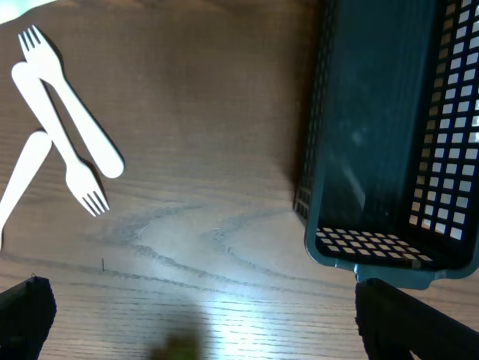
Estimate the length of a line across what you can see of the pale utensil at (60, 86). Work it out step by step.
Actual span: about 15.9 cm
Edges: (24, 32), (119, 174)
Span in pixels = sqrt((119 - 24)^2 + (174 - 32)^2) = 171 px
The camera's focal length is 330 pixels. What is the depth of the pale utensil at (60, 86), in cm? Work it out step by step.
Depth = focal length * actual span / span in pixels = 330 * 15.9 / 171 = 30.7 cm
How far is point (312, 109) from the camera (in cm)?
28.4
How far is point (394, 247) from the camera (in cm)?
27.0
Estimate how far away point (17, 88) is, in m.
0.306
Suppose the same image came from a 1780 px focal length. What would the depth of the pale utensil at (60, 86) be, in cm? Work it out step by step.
Depth = focal length * actual span / span in pixels = 1780 * 15.9 / 171 = 165.5 cm
